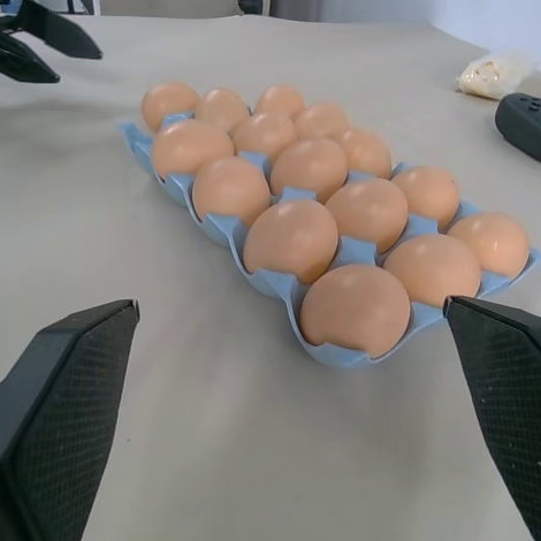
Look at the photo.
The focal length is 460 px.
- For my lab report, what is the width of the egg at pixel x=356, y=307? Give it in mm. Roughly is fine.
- About 42mm, judging by the image.
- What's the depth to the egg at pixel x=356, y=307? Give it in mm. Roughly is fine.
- Around 176mm.
